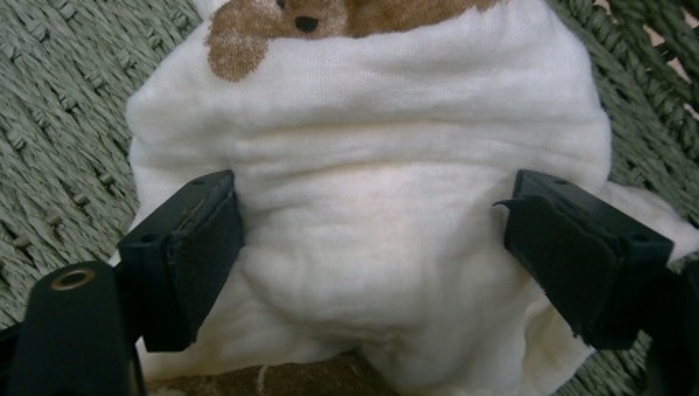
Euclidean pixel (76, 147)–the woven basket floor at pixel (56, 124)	1 cm
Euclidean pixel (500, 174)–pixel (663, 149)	6 cm
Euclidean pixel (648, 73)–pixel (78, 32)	17 cm
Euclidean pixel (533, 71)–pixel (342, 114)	5 cm
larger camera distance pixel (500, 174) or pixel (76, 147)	Pixel (76, 147)
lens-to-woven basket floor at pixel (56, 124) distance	11 cm
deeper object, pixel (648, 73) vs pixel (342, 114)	Pixel (648, 73)
